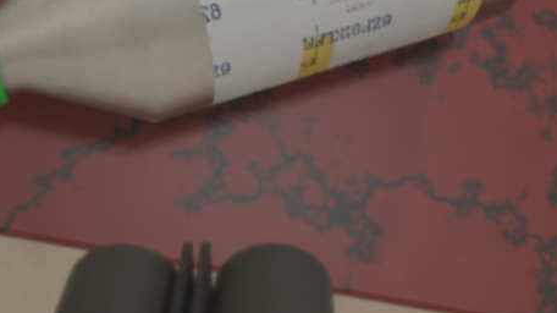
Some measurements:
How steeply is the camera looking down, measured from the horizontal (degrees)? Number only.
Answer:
76
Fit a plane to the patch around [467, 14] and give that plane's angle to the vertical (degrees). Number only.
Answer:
17
